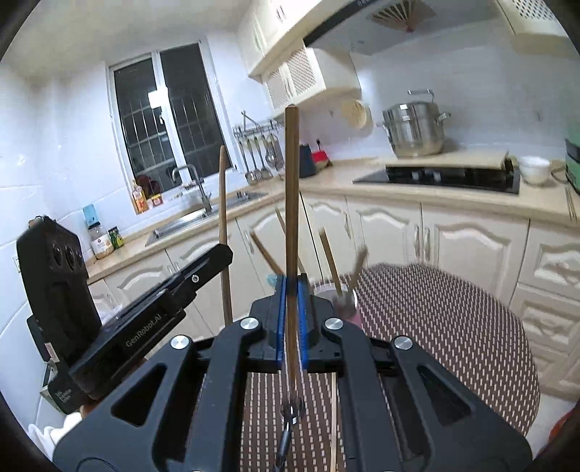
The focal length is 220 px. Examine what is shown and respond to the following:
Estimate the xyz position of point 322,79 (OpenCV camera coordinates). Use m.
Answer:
(0.183, -0.859, 1.121)

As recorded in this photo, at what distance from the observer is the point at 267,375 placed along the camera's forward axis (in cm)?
30.4

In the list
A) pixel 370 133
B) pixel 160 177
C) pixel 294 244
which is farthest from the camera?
pixel 160 177

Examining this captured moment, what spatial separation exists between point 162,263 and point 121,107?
4.520ft

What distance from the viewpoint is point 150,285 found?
3.314ft

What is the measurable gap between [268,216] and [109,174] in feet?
4.132

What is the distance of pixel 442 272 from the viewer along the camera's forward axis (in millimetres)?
402

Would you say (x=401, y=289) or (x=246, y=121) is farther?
(x=246, y=121)

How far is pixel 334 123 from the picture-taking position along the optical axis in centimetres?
164.0

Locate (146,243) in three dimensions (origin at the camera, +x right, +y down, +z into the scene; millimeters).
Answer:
(-836, 113, 1093)

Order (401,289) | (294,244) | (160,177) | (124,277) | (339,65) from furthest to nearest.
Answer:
(160,177), (339,65), (124,277), (401,289), (294,244)

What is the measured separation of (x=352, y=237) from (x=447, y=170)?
577mm

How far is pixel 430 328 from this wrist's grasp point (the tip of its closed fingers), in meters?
0.312

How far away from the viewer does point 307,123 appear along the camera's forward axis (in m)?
1.896

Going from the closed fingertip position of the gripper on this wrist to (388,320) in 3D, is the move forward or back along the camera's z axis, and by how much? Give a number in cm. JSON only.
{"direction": "forward", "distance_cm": 21.6}

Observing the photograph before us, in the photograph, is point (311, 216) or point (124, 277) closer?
point (124, 277)

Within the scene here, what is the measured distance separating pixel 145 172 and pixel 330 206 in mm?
1432

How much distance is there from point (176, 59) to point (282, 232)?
69.16 inches

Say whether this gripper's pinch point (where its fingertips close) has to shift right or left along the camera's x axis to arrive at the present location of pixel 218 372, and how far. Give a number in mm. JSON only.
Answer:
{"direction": "left", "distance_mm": 23}

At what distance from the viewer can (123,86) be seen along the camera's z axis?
120.3 cm

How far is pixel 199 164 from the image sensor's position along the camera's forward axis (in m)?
1.665

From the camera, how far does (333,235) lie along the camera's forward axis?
124.2 centimetres

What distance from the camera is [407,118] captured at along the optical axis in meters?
0.776

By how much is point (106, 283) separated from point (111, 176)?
2.743 ft

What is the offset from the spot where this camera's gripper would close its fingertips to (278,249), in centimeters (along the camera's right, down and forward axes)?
(-7.6, 11.9, 122.9)

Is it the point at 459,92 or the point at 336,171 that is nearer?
the point at 459,92

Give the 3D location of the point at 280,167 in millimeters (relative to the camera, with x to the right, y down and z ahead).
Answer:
(-96, -477, 1859)
